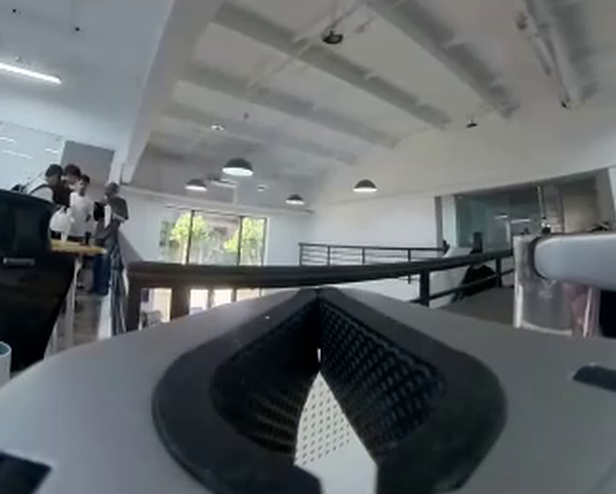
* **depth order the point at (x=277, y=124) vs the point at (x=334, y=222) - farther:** point at (x=334, y=222)
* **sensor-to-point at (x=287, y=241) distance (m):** 7.4
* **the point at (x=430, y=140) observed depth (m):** 5.8
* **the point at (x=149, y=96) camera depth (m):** 1.9
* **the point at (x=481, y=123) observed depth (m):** 5.0
